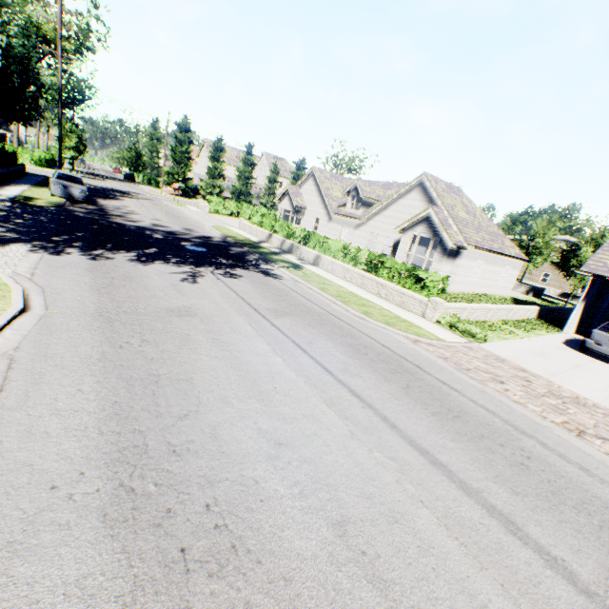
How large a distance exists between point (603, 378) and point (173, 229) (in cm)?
2166

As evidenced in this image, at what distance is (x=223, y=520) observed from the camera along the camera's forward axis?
305 centimetres

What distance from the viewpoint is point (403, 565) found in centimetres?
305

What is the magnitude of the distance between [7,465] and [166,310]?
15.4 feet

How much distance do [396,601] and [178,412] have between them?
3.25 m

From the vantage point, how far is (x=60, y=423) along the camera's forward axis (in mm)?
3666

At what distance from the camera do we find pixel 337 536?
3.17 metres

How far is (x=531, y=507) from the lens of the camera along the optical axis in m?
4.18

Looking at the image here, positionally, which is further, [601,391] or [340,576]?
[601,391]

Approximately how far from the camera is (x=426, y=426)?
212 inches

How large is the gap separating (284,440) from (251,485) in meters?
0.87

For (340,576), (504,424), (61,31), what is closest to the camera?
(340,576)

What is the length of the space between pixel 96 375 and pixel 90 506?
2.26 metres

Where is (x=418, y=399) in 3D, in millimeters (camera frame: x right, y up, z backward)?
(2330, -1940, -6238)

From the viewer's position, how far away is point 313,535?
312 cm

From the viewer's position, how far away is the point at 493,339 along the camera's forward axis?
12219 millimetres

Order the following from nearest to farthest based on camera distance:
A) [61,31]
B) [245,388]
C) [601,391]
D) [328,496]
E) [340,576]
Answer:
1. [340,576]
2. [328,496]
3. [245,388]
4. [601,391]
5. [61,31]

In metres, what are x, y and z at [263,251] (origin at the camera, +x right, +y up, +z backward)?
(-2.52, 3.21, -18.52)

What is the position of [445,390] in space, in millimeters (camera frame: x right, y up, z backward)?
(3199, -1950, -6895)

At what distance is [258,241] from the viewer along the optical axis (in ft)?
73.8

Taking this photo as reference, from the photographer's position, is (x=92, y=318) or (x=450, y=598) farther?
(x=92, y=318)

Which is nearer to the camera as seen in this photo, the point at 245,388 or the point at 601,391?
the point at 245,388

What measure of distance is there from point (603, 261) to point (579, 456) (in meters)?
15.6
